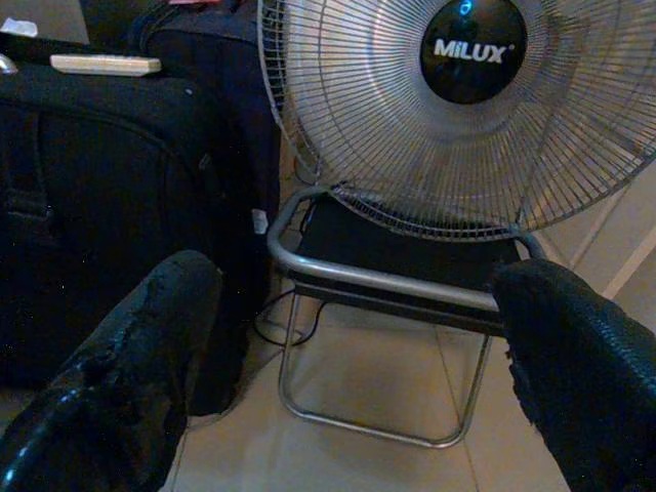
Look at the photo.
Distance from camera: which is greater, the surface at x=203, y=462 or the surface at x=293, y=350? Reply in plain English.
Between the surface at x=203, y=462 and the surface at x=293, y=350, the one lying at greater depth is the surface at x=293, y=350.
What's the distance between the floor fan near x=461, y=114 and the surface at x=208, y=99? Reply in plain English. Write absent for anything that's not in the picture.
The real-world distance between the floor fan near x=461, y=114 and the surface at x=208, y=99 is approximately 0.326 m.
